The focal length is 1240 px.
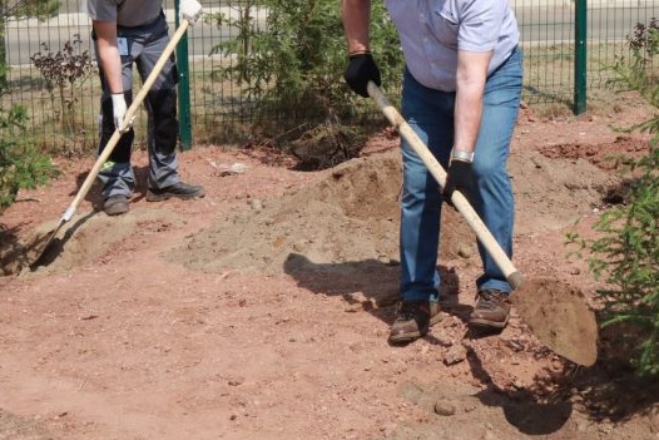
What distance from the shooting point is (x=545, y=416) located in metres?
4.49

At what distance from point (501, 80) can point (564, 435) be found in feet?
4.78

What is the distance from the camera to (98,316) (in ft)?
18.6

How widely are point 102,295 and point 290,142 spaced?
9.73 feet

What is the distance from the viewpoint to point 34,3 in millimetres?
9159

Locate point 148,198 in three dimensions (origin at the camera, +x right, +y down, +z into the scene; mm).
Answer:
(-1094, -133, 7671)

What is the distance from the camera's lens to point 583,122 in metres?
9.16

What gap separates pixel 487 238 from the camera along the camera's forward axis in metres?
4.68

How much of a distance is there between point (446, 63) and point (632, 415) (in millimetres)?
1551

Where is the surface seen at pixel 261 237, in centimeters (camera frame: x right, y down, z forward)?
(-35, 9, 648)

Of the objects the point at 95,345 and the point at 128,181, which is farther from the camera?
the point at 128,181

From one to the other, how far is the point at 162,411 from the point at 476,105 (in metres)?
1.62

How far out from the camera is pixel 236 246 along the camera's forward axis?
21.3ft

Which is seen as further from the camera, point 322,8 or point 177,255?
point 322,8

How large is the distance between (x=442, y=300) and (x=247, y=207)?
1.94m

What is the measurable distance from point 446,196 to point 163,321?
149 cm

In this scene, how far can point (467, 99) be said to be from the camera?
15.3 ft

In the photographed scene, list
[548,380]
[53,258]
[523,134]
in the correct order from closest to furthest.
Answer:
[548,380] < [53,258] < [523,134]

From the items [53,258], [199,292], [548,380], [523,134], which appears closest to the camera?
[548,380]

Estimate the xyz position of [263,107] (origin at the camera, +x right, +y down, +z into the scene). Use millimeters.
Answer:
(-467, -804, 8886)

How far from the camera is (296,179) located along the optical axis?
8.05 metres

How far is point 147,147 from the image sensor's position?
27.9 feet
